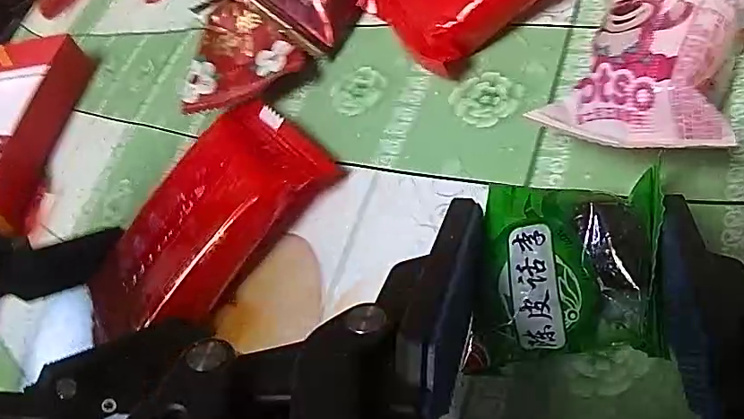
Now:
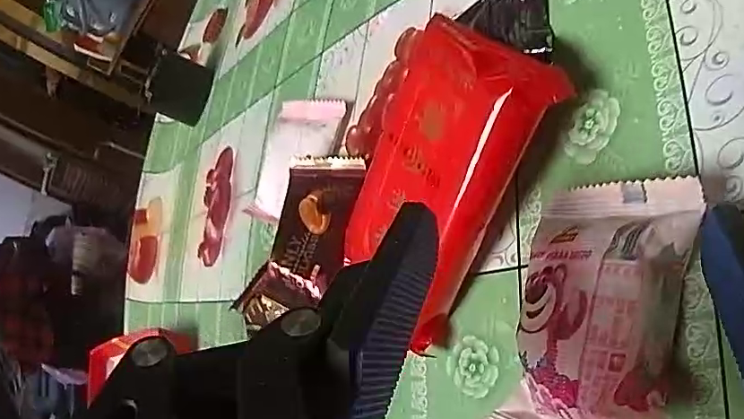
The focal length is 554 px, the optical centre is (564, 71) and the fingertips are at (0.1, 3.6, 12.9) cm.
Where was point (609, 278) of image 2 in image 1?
[713, 0]
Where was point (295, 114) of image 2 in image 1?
out of view
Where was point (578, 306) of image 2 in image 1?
[682, 10]
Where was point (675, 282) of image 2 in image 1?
out of view
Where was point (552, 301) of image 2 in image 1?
[648, 11]
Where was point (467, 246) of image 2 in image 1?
out of view
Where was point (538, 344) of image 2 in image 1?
[627, 38]
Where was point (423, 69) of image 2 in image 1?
out of view
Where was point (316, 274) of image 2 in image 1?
out of view
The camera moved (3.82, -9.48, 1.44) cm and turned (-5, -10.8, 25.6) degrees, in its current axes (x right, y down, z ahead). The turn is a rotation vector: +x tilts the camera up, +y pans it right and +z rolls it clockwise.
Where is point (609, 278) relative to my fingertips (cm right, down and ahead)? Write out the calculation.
In image 1: (713, 0)
Lens distortion: small
Corrected for the turn = (713, 0) rotated by (5, 10.8, -25.6) degrees = (771, -142)
Shift in y = -142 - 278 = -420 px
Pixels from centre = -142 - 71 = -213 px
Depth = (focal length · move down - pixels from centre · move ahead) / shift = (554 · (-9.48) - (-213) · 1.44) / (-420) = (-5251.92 - (-306.72)) / (-420) = -4945.2 / (-420) = 11.8 cm
Right of the camera ≈ 1.0 cm
Down from the camera ≈ 4.7 cm
From the fingertips = (right, down, depth) - fingertips = (1.0, 4.7, 11.8) - (0.1, 3.6, 12.9) = (0.9, 1.1, -1.1) cm
If I closed now, would that point be between the fingertips? yes
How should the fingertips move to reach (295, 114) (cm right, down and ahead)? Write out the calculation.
In image 1: out of view, so can't triangulate
Estimated depth ≈ 24.9 cm
Right of the camera ≈ -13.2 cm
Down from the camera ≈ 2.1 cm
From the fingertips = (right, down, depth) - fingertips = (-13.2, 2.1, 24.9) - (0.1, 3.6, 12.9) = (-13.3, -1.5, 12.0) cm
If I closed now, would that point be between the fingertips? no
